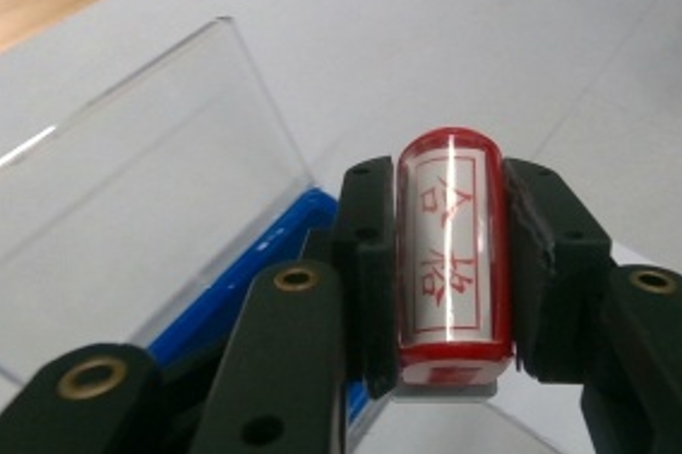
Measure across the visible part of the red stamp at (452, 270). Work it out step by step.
True size ≈ 5.2 cm
Opposite edges: (449, 128), (455, 385)
Size in the image = √((455 - 449)² + (385 - 128)²) = 257 px
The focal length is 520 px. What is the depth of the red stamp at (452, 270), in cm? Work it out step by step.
Depth = focal length · true size / size in the image = 520 · 5.2 / 257 = 10.5 cm
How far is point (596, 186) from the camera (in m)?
0.28
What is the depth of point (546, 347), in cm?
9.0
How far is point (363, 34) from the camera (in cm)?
33.7
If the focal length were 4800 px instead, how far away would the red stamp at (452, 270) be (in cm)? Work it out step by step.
Depth = focal length · true size / size in the image = 4800 · 5.2 / 257 = 97.1 cm
